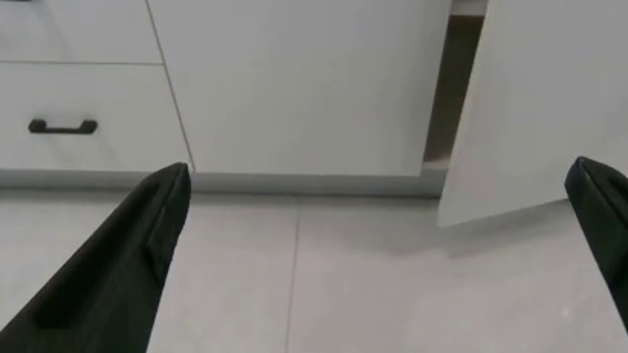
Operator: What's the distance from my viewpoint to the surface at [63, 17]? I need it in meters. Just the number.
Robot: 0.690
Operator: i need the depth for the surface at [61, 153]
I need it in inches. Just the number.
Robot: 33.9
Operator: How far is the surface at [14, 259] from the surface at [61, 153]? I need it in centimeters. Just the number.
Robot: 19.9
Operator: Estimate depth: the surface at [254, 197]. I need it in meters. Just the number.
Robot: 0.951
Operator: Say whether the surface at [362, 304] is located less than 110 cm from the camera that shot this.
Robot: yes
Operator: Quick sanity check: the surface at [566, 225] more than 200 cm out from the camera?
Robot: no
